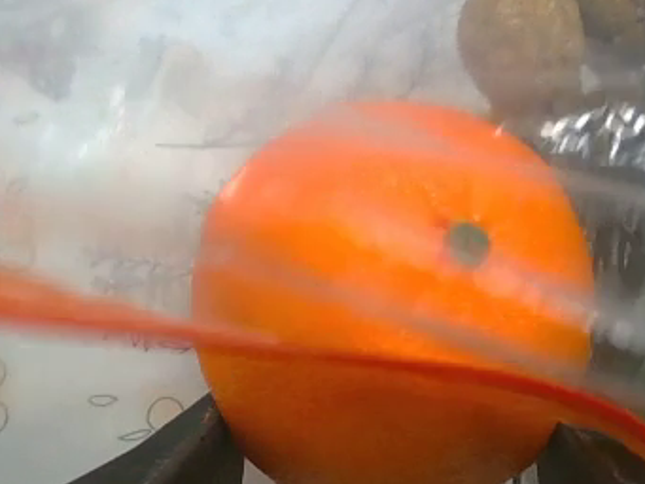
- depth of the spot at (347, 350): 10.7 centimeters
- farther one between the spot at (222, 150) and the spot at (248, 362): The spot at (222, 150)
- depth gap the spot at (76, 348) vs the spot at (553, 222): 6.0 centimeters
